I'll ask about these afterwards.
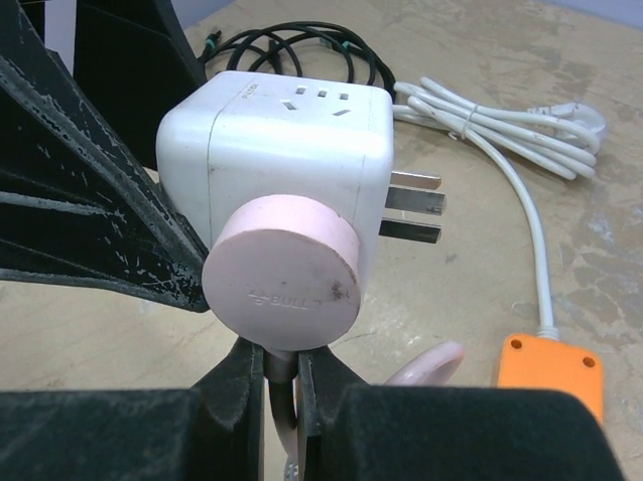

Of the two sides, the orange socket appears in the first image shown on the right.
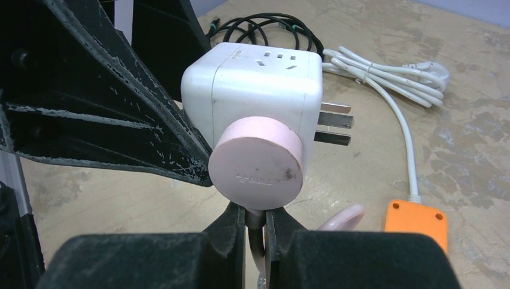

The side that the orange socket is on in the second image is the right.
